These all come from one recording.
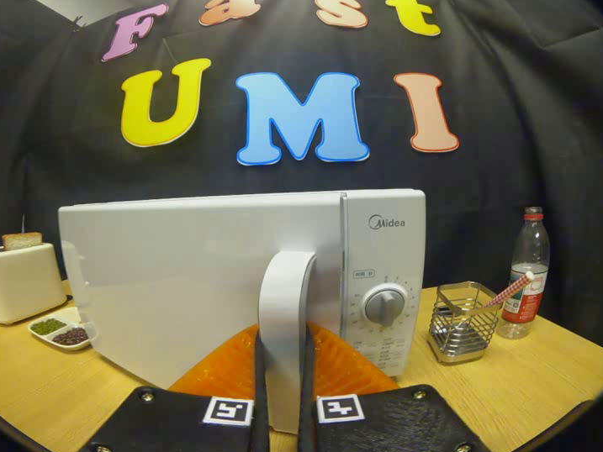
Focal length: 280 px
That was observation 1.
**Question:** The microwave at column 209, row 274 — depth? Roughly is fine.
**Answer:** 16 centimetres

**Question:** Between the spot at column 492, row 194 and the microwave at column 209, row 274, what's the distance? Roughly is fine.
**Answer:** 78 centimetres

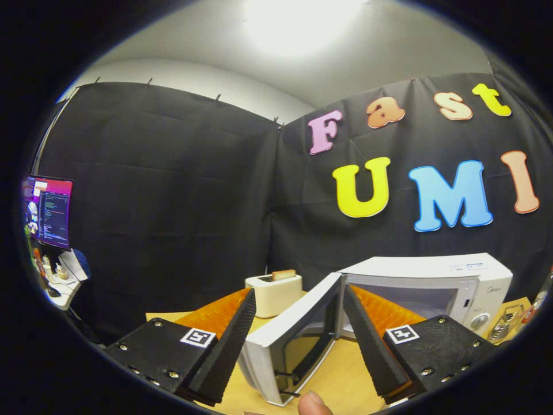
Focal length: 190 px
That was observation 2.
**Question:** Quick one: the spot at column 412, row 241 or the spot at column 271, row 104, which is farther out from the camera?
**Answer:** The spot at column 271, row 104

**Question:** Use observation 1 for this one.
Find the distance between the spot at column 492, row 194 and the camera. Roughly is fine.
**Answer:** 64 centimetres

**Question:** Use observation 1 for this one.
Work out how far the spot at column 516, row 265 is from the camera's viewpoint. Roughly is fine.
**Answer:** 30 centimetres

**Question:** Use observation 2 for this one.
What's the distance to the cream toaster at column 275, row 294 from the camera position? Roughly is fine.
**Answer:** 58 centimetres

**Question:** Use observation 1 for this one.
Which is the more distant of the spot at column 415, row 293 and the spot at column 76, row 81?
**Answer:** The spot at column 76, row 81

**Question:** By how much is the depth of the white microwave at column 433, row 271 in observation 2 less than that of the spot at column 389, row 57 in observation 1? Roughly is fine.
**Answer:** 40 centimetres

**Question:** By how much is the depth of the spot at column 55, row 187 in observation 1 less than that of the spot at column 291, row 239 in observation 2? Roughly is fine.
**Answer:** 43 centimetres

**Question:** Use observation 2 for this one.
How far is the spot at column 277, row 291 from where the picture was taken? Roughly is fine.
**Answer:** 59 centimetres

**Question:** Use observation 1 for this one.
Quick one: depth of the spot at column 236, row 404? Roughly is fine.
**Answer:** 7 centimetres

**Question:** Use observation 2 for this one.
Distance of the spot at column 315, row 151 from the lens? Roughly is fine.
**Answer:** 109 centimetres

